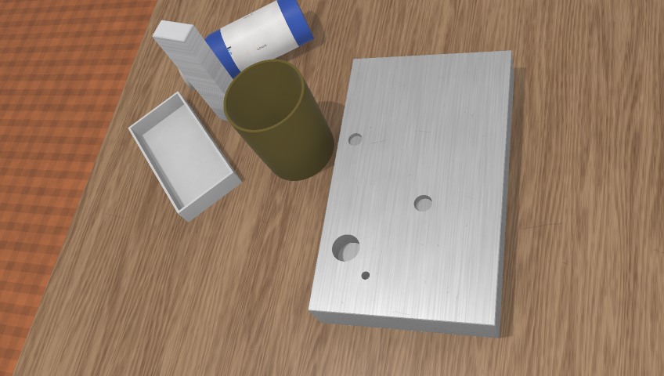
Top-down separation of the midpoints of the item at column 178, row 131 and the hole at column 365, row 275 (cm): 21.3
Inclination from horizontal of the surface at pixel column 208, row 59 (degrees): 90
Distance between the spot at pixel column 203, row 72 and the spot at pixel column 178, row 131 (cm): 10.0
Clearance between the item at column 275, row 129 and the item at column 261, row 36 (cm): 6.1
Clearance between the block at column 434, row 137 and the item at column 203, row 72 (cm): 9.3
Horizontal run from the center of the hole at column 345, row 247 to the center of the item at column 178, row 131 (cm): 18.9
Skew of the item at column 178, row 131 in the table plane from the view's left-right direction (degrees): 57
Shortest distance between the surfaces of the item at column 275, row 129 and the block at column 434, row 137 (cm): 1.4
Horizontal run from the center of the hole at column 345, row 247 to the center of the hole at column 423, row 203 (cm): 6.2
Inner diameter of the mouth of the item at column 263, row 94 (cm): 5.9
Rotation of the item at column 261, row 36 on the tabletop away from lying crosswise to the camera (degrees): 19
